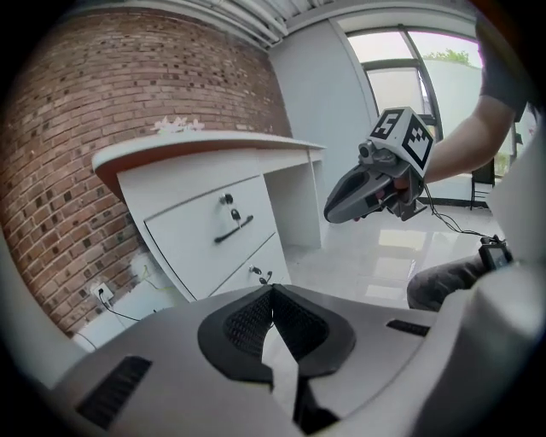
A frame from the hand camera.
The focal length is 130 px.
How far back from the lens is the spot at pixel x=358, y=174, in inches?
roughly 7.2 inches
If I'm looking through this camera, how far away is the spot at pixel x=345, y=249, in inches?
roughly 35.6 inches
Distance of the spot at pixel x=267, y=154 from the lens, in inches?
roughly 16.7 inches
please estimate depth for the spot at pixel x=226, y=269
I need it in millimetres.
roughly 273 millimetres
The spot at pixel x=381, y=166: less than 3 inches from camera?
nope
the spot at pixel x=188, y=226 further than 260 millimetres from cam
nope
